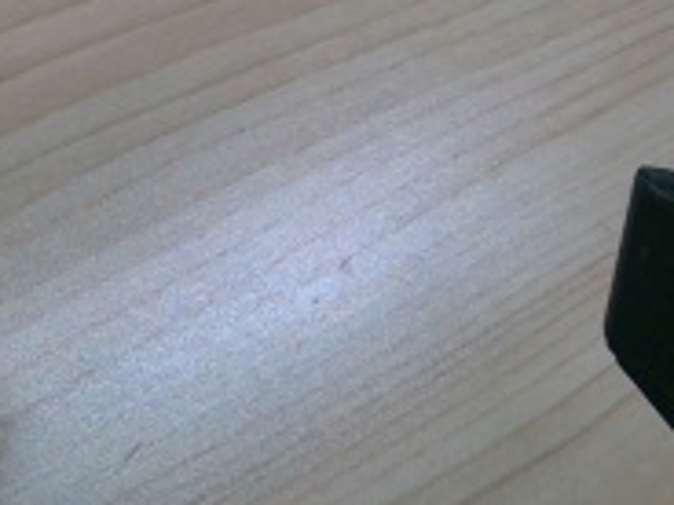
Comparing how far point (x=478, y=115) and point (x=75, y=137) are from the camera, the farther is point (x=478, y=115).
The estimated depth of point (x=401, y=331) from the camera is 0.14m.
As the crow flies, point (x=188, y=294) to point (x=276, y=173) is 0.03m.
